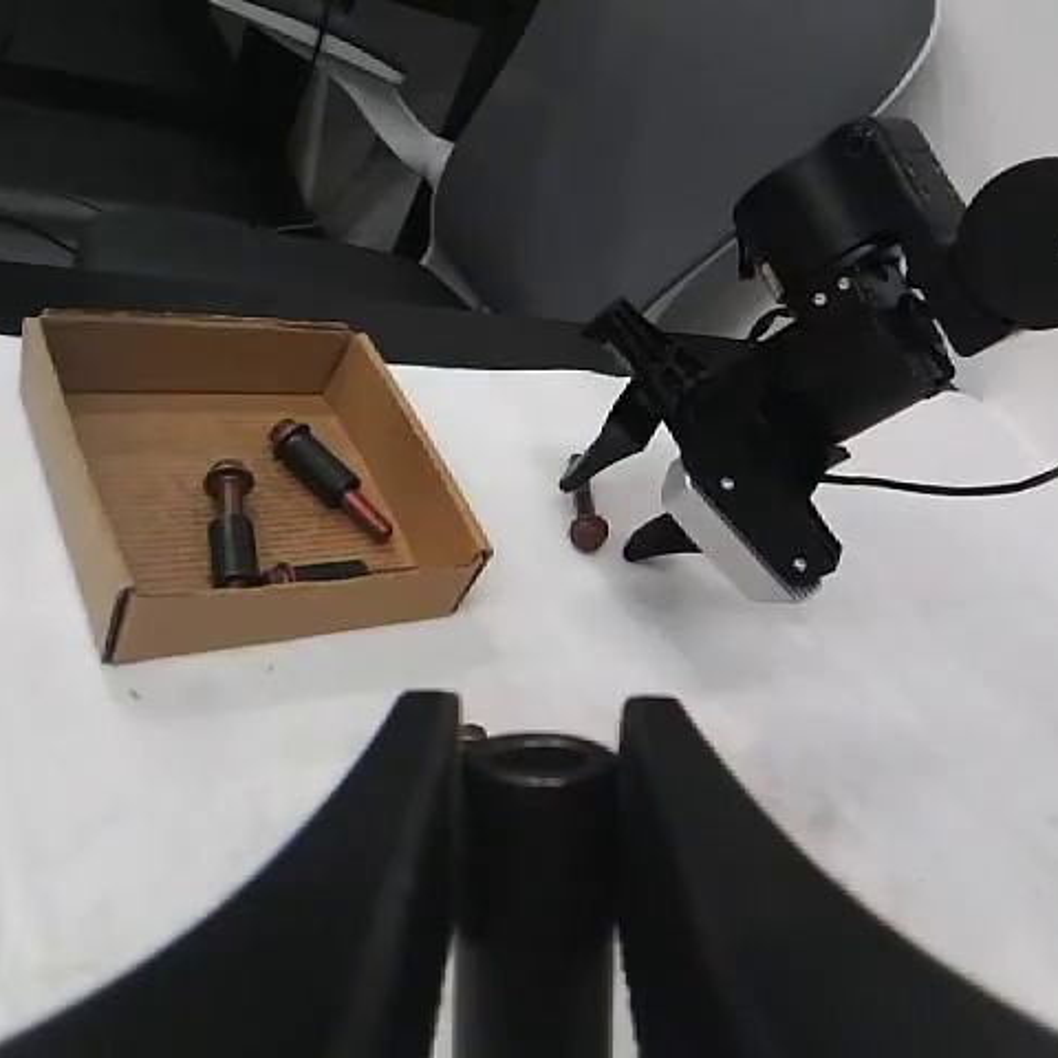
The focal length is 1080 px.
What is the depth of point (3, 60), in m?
1.953
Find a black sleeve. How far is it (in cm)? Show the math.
Pixel: (536, 904)
Edges: (462, 893), (616, 900)
Size in the image = sqrt((616 - 462)^2 + (900 - 893)^2) = 154 px
Actual size ≈ 1.5 cm
Distance from the camera = focal length * actual size / size in the image = 1080 * 1.5 / 154 = 10.5 cm
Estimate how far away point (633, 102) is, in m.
1.084
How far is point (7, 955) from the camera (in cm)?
30.7
